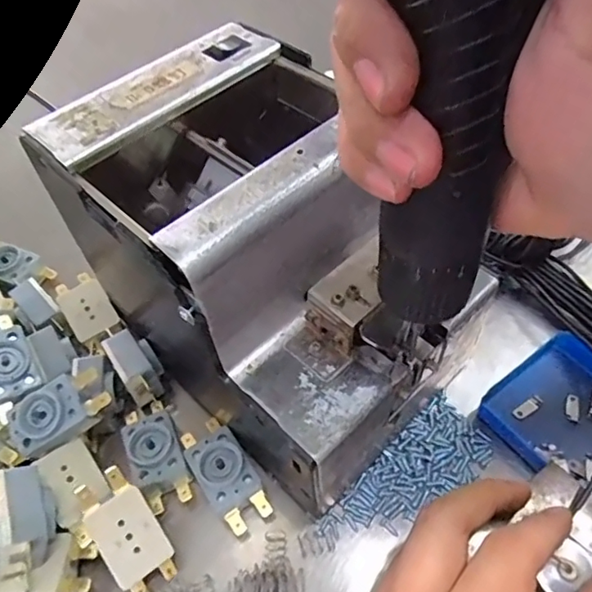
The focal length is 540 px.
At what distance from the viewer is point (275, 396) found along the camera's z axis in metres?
0.217

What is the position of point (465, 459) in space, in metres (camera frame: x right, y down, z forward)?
(0.087, 0.083, 0.273)

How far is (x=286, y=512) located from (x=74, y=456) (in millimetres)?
109

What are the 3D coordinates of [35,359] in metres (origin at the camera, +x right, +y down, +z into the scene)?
(-0.143, 0.035, 0.294)

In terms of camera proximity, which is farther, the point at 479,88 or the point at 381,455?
the point at 381,455

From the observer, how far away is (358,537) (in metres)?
0.256

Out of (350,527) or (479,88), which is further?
(350,527)

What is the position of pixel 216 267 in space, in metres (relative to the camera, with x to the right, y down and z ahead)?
(-0.027, -0.010, 0.183)

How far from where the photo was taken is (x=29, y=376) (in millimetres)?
284

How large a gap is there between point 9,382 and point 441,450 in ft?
0.740

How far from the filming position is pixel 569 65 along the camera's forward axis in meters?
0.104

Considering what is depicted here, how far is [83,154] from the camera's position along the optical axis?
21.9 centimetres

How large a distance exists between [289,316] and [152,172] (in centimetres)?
10.3

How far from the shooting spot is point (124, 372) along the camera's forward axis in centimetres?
28.8

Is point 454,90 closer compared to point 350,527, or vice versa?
point 454,90

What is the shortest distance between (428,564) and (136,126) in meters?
0.205

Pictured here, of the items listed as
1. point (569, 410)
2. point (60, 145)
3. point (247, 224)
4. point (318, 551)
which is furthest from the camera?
point (569, 410)

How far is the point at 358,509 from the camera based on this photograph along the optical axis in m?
0.263

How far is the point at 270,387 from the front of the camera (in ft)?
0.720

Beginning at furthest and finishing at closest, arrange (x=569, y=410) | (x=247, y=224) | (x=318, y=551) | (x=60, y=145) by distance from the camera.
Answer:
(x=569, y=410) → (x=318, y=551) → (x=60, y=145) → (x=247, y=224)

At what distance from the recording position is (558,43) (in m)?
0.104

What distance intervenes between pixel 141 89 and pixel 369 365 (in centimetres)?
15.9

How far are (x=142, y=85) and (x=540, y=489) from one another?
0.843 feet
